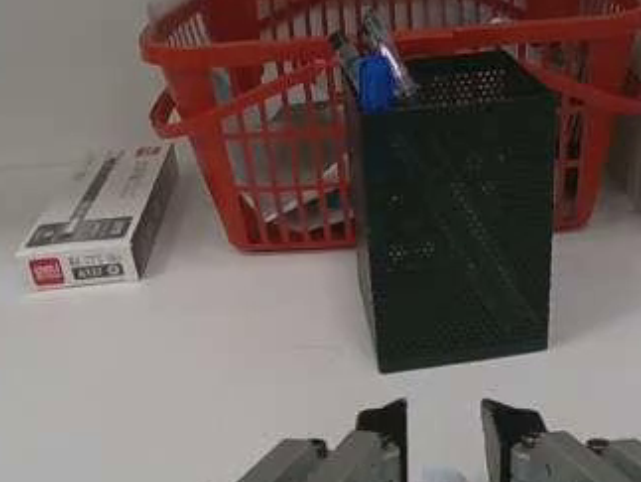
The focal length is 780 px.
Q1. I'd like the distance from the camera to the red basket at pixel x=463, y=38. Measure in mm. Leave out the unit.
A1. 336

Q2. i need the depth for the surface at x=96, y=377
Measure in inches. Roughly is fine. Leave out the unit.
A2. 13

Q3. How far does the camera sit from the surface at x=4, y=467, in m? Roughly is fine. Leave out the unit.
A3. 0.30

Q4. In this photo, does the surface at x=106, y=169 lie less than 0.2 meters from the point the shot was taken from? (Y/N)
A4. N

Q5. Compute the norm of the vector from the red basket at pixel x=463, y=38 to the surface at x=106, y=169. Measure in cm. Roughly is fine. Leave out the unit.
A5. 25

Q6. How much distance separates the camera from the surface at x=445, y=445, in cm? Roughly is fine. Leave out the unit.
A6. 27

